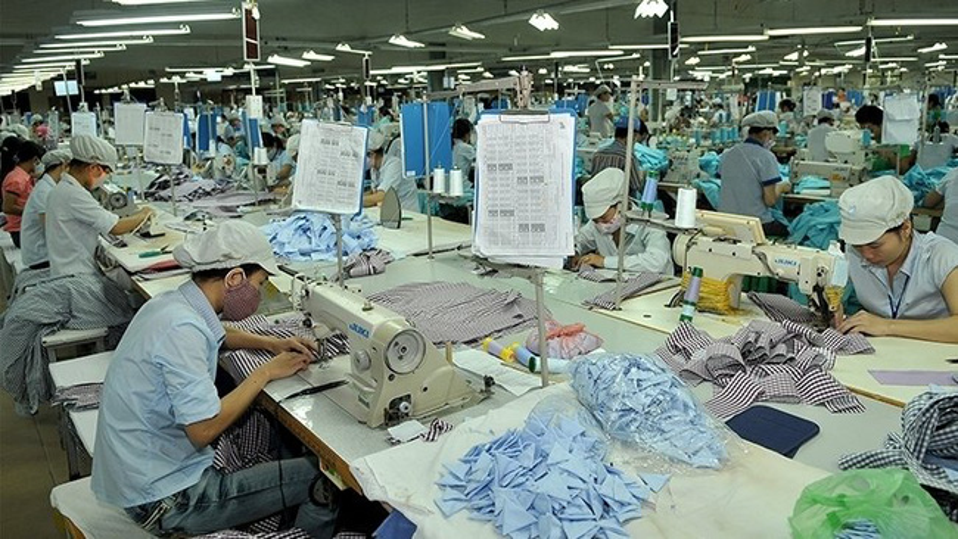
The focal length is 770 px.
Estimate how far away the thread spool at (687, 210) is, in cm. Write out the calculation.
Opposite edges: (688, 187), (685, 229)
True span ≈ 16.6 cm
Span in pixels = sqrt((688 - 685)^2 + (229 - 187)^2) = 42 px
Depth = focal length * true span / span in pixels = 770 * 16.6 / 42 = 304.3 cm
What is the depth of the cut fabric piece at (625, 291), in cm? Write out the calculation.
Opposite edges: (594, 307), (660, 274)
True span ≈ 33.6 cm
Span in pixels = sqrt((660 - 594)^2 + (307 - 274)^2) = 74 px
Depth = focal length * true span / span in pixels = 770 * 33.6 / 74 = 349.6 cm
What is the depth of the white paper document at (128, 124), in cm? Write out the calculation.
Opposite edges: (130, 103), (130, 146)
True span ≈ 38.8 cm
Span in pixels = 146 - 103 = 43 px
Depth = focal length * true span / span in pixels = 770 * 38.8 / 43 = 694.8 cm
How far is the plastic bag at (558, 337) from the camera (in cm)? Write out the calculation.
Opposite edges: (527, 337), (602, 343)
True span ≈ 27.6 cm
Span in pixels = sqrt((602 - 527)^2 + (343 - 337)^2) = 75 px
Depth = focal length * true span / span in pixels = 770 * 27.6 / 75 = 283.4 cm
